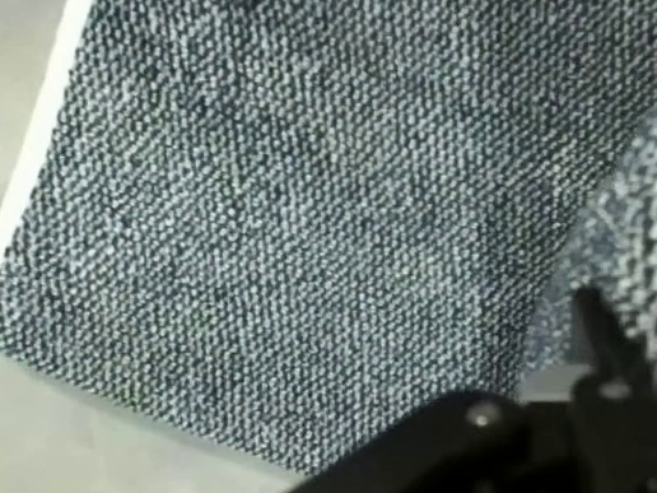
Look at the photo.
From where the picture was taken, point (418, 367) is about 12.1 inches away.
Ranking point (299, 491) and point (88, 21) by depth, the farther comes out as point (88, 21).
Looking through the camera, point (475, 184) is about 11.3 inches away.
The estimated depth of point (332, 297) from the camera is 12.1 inches.
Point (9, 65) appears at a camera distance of 12.1 inches.
